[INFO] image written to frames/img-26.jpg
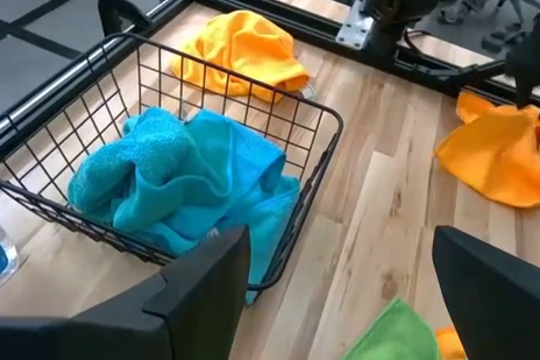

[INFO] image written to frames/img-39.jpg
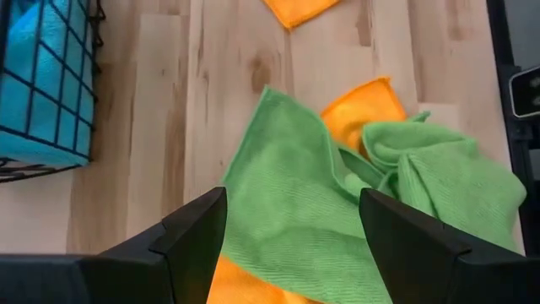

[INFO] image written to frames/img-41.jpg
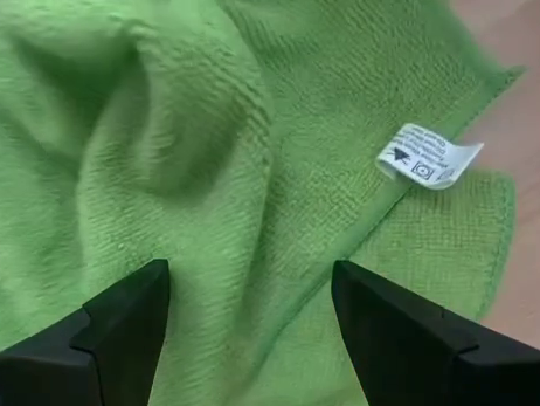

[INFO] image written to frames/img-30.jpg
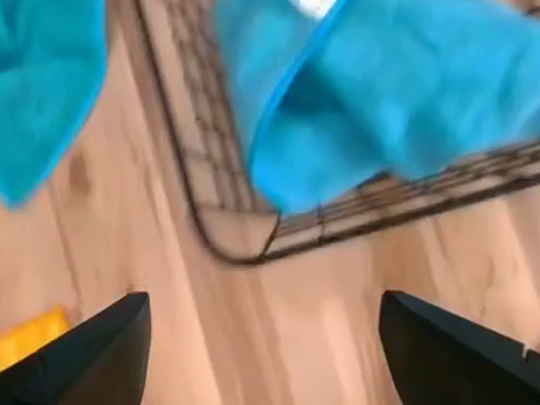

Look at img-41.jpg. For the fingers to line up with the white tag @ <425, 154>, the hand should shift 0.054 m right.
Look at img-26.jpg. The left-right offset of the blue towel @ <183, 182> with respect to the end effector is 0.130 m left.
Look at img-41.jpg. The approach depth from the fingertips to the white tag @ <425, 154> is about 0.021 m.
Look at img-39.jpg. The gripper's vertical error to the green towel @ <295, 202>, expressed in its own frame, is 0.054 m down.
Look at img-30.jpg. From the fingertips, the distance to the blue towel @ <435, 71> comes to 0.225 m.
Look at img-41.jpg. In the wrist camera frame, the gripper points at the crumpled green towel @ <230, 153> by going up.
